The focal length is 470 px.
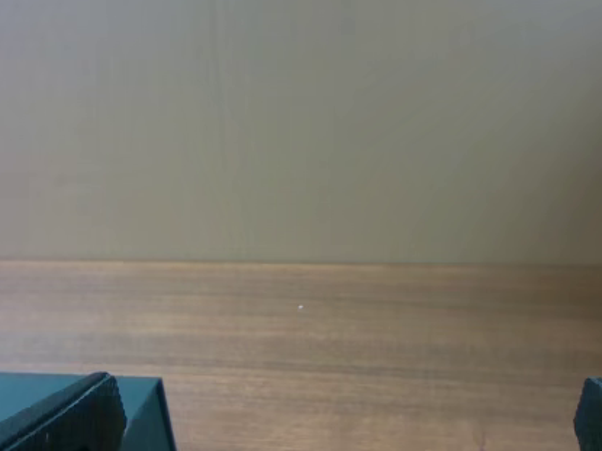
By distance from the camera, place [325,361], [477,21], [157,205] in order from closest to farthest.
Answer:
[325,361] → [477,21] → [157,205]

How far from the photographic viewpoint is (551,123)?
54.4cm

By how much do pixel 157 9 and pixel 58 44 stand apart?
0.136m

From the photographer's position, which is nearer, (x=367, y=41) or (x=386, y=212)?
(x=367, y=41)

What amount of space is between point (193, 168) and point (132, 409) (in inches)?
15.54

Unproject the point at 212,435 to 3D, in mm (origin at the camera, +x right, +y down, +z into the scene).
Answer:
(-69, 166, 379)

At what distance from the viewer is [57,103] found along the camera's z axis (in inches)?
25.05

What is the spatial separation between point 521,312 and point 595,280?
141 mm

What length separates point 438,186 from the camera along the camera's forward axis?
0.597 m

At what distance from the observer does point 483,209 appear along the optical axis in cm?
60.0

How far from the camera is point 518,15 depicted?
0.505 metres

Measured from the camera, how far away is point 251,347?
488mm

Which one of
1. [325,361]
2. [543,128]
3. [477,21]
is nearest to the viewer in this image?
[325,361]

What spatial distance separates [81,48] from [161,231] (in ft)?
0.820

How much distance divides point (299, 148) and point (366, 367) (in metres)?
0.293

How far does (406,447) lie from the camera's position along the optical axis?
35.0 centimetres

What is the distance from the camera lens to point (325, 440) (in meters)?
0.364

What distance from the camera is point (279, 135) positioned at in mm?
606

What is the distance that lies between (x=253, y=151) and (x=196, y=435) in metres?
0.355

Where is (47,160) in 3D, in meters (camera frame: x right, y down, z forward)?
(-0.339, -0.088, 0.671)

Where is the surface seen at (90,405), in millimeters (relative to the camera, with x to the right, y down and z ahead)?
(-37, 32, 88)

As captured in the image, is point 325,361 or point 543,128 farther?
point 543,128

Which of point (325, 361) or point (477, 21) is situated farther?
point (477, 21)
